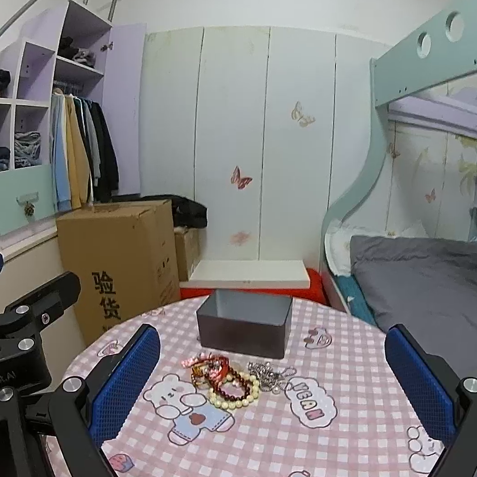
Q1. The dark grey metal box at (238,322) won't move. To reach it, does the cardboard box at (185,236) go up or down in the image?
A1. down

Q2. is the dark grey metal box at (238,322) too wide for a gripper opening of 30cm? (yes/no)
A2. No.

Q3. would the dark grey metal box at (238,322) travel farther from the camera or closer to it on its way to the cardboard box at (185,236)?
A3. farther

